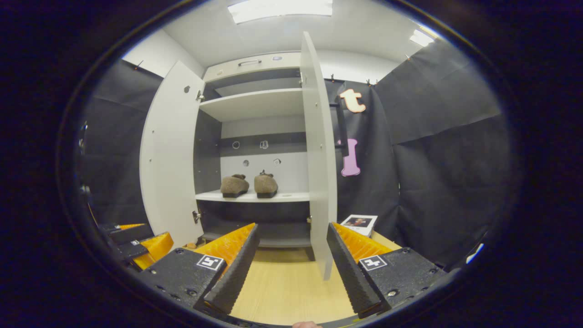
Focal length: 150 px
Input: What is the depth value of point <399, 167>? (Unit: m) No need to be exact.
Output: Somewhere near 0.89 meters.
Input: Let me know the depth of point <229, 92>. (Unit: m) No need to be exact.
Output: Estimated at 0.67 meters.
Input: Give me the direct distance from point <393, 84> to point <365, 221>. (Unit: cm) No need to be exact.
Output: Straight line: 118 centimeters.
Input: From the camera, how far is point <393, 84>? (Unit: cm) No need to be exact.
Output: Its depth is about 79 centimeters.
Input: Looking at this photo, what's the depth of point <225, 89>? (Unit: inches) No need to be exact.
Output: Point <225, 89> sits about 25 inches away.
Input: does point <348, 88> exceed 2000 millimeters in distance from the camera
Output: No.
